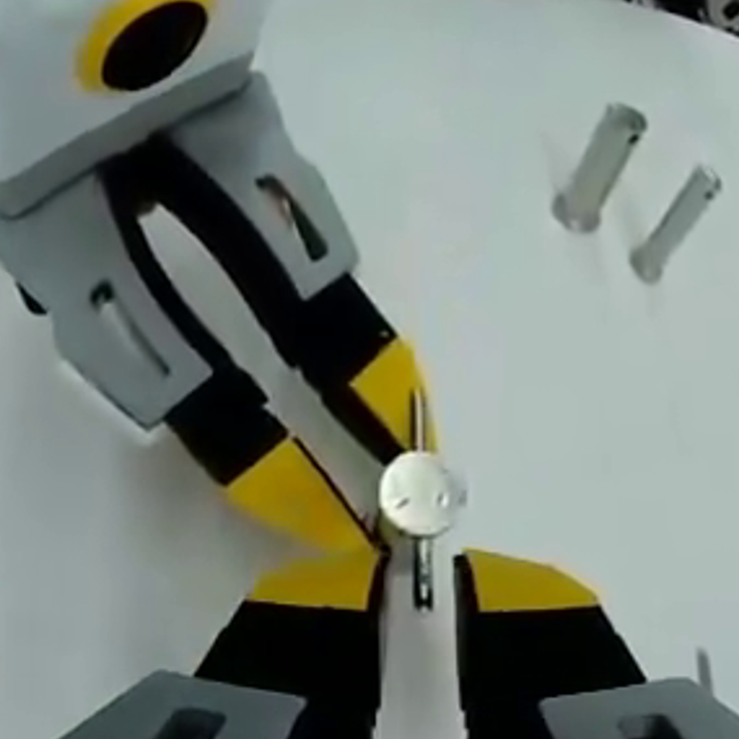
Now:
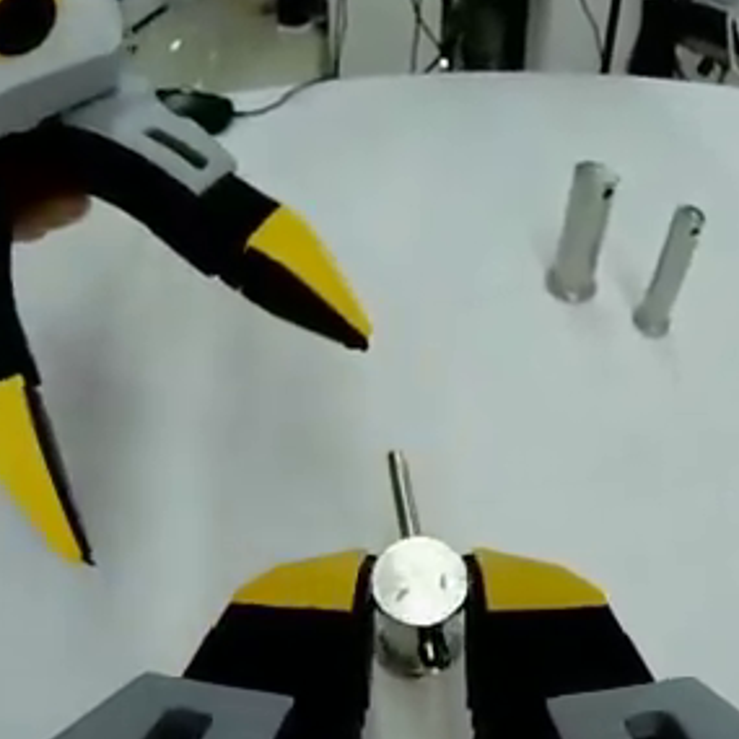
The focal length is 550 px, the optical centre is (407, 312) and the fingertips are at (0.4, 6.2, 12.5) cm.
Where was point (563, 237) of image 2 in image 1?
[580, 168]
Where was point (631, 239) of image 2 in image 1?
[642, 182]
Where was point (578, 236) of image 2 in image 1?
[595, 171]
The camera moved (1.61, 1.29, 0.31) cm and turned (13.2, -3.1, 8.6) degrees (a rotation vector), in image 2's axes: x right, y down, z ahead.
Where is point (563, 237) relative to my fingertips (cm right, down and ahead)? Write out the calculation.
In image 1: (580, 168)
Lens distortion: too large to triangulate
Estimated depth: about 23.6 cm
Right of the camera: about 7.0 cm
Down from the camera: about -3.3 cm
Offset = (right, down, depth) - fingertips = (7.0, -3.3, 23.6) - (0.4, 6.2, 12.5) = (6.6, -9.5, 11.1) cm
Would closing now pinch that exact spot? no
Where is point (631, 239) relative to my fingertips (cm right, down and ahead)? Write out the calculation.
In image 1: (642, 182)
Lens distortion: too large to triangulate
Estimated depth: about 28.8 cm
Right of the camera: about 12.5 cm
Down from the camera: about -4.1 cm
Offset = (right, down, depth) - fingertips = (12.5, -4.1, 28.8) - (0.4, 6.2, 12.5) = (12.1, -10.3, 16.3) cm
Would closing now pinch that exact spot? no
